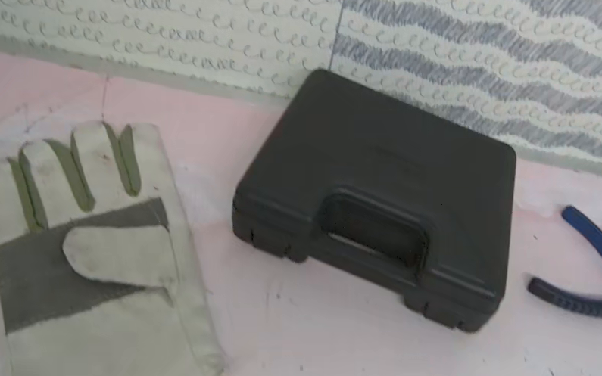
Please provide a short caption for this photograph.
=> A closed plastic case lies between a work glove and a partly visible hand tool.
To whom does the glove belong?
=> The photograph does not reveal its owner.
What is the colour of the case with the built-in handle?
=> Black or very dark grey
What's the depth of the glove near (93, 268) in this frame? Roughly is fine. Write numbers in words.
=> Forty-two centimetres
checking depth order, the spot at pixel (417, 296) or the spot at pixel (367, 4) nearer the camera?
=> The spot at pixel (417, 296)
